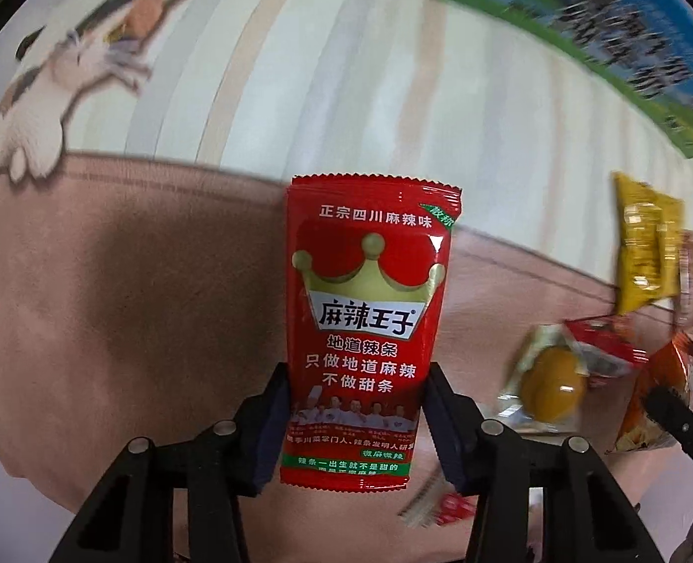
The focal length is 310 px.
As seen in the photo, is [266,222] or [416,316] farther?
[266,222]

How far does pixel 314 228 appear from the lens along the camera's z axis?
9.7cm

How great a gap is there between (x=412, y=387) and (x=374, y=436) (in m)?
0.03

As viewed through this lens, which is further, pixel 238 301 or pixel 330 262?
pixel 238 301

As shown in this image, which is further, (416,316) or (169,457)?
(416,316)

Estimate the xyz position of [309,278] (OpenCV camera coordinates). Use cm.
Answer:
(-1.2, -0.1, 10.0)

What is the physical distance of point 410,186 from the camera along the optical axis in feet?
0.31

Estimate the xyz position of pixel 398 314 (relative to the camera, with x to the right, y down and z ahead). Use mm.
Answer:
(17, 11, 100)

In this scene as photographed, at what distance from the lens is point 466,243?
0.537 feet

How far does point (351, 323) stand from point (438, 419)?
44 millimetres

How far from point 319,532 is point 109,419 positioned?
6.95 inches

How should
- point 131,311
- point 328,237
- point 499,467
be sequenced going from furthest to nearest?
point 131,311 > point 328,237 > point 499,467

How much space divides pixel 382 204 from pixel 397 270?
22 mm

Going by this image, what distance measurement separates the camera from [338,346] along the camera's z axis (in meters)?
0.10

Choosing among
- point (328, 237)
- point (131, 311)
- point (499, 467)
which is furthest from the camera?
point (131, 311)

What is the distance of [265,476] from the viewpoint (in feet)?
0.23

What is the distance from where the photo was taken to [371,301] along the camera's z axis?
0.326ft

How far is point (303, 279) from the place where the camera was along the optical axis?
100 millimetres

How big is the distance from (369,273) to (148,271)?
0.12 m

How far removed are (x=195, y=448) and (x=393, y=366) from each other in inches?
2.75

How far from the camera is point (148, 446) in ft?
0.21

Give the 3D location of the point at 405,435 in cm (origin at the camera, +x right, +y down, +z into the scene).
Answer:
(2.3, 6.2, 11.0)

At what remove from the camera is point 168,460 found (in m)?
0.06
